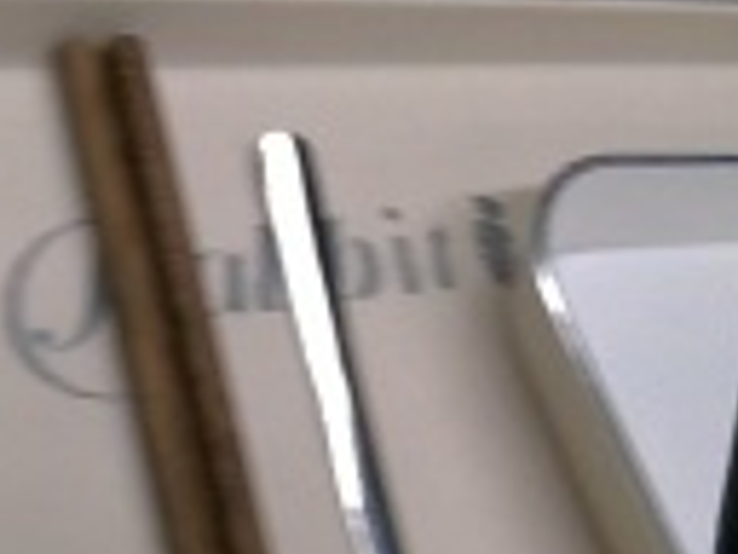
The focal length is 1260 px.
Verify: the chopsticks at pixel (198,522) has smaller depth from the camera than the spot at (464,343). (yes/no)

yes

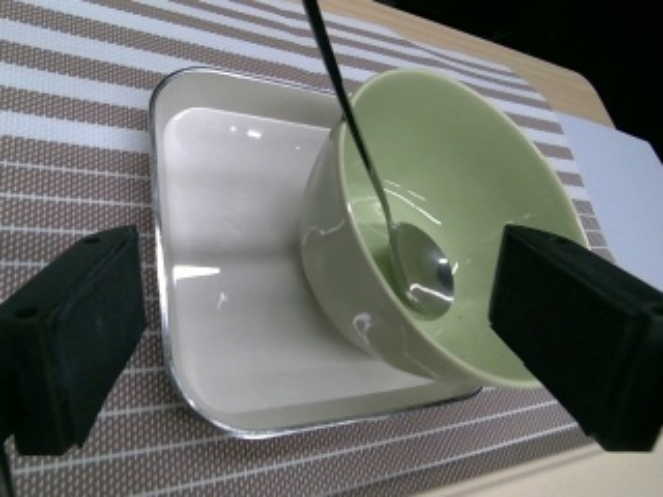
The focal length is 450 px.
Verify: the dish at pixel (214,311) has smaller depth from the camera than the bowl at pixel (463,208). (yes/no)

yes

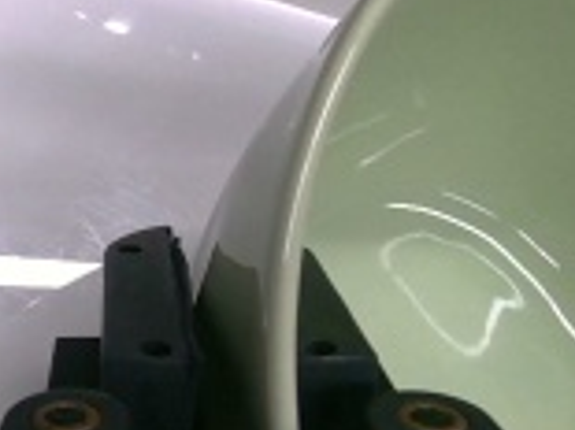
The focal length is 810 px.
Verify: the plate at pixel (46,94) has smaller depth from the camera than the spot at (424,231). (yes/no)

yes

